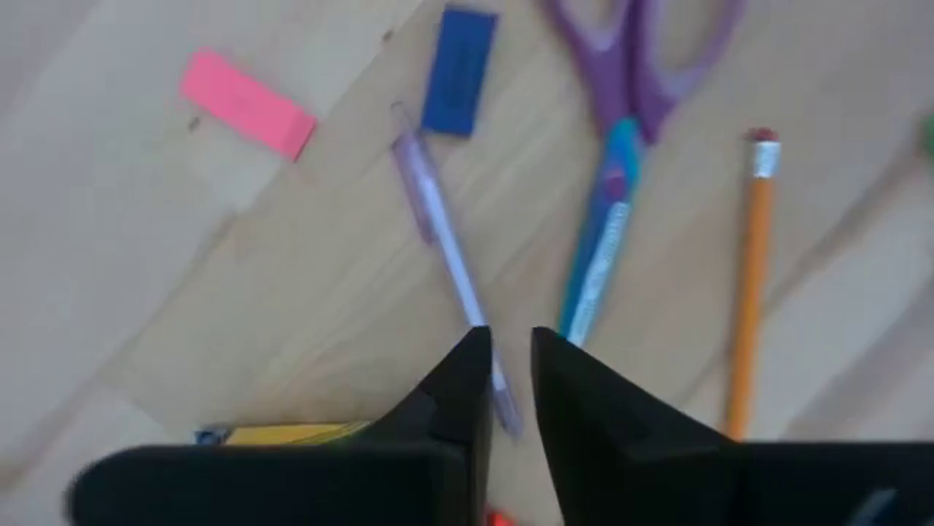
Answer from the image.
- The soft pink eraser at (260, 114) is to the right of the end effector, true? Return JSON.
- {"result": false}
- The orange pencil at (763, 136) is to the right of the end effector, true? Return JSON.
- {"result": true}
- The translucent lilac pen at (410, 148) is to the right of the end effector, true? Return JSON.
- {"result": false}
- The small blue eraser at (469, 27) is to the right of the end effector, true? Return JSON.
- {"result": false}
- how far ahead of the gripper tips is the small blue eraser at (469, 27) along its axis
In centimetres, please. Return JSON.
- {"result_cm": 10.3}
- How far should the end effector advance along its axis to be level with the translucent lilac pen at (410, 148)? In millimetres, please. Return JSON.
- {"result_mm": 97}
